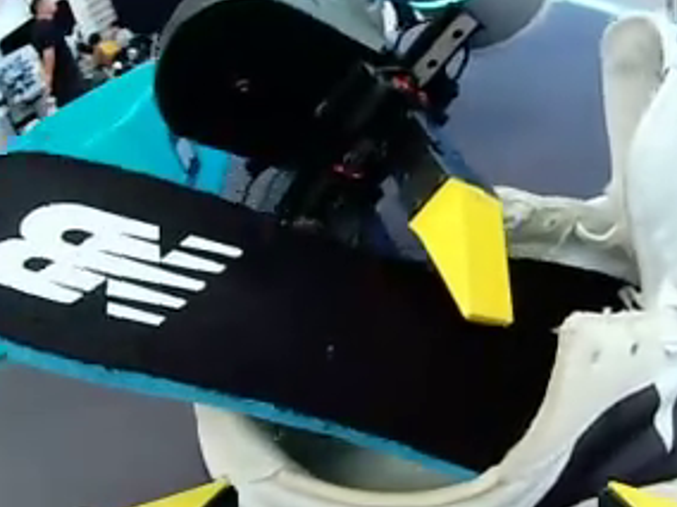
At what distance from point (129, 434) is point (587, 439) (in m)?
0.267

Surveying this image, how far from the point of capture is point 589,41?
2.006 feet

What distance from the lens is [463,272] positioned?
0.134 metres

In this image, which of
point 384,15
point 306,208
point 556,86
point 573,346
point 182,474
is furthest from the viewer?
point 556,86

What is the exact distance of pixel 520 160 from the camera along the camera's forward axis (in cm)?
39.3

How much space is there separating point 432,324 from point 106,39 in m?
7.441

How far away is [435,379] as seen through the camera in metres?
0.119

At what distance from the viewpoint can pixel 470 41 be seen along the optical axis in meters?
0.192

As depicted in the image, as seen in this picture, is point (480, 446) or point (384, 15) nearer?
point (480, 446)

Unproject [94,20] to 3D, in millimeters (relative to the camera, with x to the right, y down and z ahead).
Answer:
(-3591, -3346, 6071)

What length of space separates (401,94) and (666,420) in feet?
0.469

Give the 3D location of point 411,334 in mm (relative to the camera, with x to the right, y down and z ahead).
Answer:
(18, 20, 125)

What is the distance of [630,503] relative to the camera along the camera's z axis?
0.257 feet

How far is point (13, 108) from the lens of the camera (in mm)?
5809

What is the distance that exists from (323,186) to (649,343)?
13.2cm

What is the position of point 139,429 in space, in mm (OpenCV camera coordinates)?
(-128, 105, 285)

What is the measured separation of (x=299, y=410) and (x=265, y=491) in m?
0.044

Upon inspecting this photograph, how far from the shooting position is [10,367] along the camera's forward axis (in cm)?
40.0

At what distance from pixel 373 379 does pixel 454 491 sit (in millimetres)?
40

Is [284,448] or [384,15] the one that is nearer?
[284,448]

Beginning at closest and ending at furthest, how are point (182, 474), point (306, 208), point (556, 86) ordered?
point (306, 208) → point (182, 474) → point (556, 86)

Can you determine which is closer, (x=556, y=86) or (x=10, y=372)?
(x=10, y=372)

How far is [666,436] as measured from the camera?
0.124m
